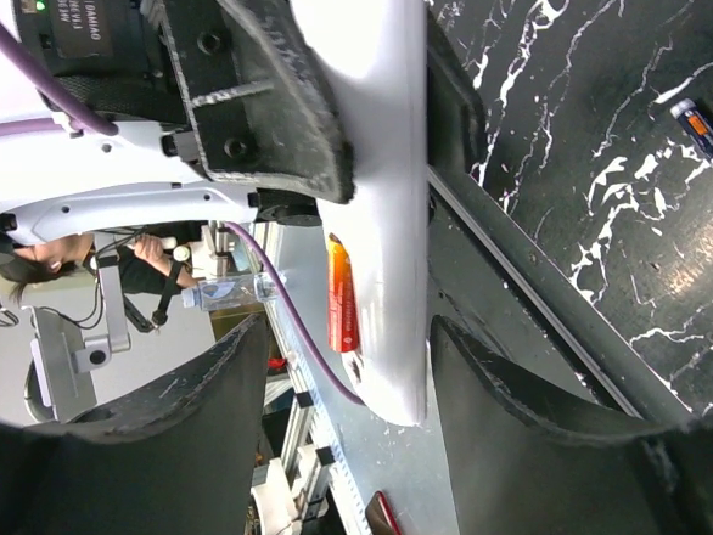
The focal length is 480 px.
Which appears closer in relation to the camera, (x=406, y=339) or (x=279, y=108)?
(x=279, y=108)

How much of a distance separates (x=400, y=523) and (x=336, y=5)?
61.2 cm

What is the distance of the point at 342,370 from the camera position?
0.69 meters

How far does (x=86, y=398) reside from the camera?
0.78 m

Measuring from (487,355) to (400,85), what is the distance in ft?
0.20

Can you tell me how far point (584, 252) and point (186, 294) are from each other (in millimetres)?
702

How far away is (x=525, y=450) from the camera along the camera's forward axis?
0.07 meters

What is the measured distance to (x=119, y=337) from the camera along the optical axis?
775 millimetres

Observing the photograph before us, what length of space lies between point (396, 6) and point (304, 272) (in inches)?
28.37

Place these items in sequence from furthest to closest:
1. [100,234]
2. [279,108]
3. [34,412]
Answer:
[100,234] → [34,412] → [279,108]

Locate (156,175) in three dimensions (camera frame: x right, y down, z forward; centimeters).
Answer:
(-12.7, -5.8, 30.1)

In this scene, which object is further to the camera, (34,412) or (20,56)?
(34,412)

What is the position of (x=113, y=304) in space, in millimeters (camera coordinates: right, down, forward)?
(-396, 61, 774)

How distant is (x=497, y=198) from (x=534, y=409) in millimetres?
310

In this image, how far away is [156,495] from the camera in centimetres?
6.3

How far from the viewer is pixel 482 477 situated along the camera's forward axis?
9.0cm

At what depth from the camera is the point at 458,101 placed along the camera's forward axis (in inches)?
3.48

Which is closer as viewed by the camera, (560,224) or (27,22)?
(27,22)

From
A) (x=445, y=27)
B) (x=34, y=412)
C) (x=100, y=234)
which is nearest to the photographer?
(x=445, y=27)

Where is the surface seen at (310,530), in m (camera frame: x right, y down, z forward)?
(-0.089, 0.513, 0.925)

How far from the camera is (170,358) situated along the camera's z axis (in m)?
2.37

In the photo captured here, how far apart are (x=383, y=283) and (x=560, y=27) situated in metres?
0.27

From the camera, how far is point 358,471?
2.247 feet
